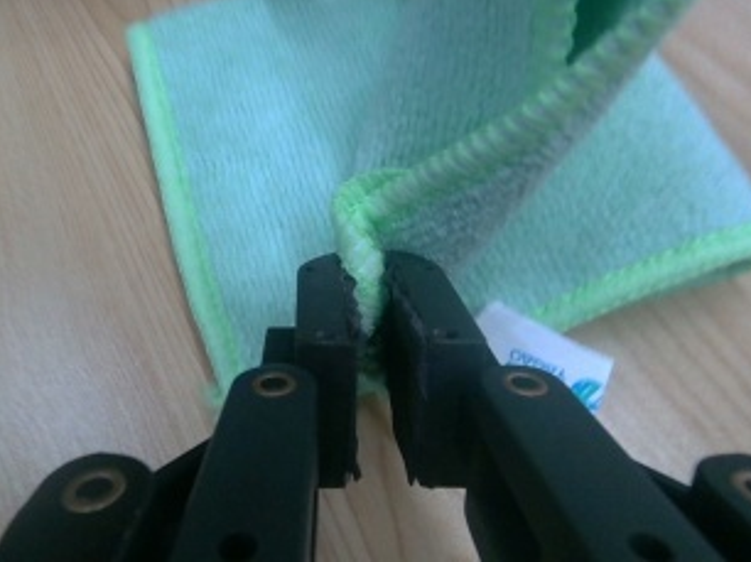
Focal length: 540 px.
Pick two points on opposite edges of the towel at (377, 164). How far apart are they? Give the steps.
Real span ≈ 11.9 cm
Edges: (164, 211), (685, 97)
Span in pixels = √((685 − 164)² + (211 − 97)²) = 533 px
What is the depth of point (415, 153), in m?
0.10
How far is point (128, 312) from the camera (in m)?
0.13
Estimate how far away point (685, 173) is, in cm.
9.5
